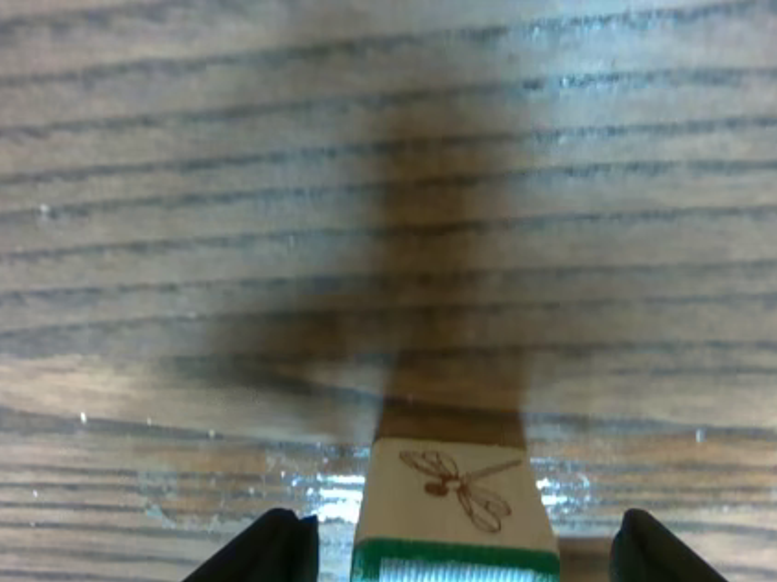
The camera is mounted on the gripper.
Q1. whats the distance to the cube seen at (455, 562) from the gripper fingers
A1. 0.007 m away.

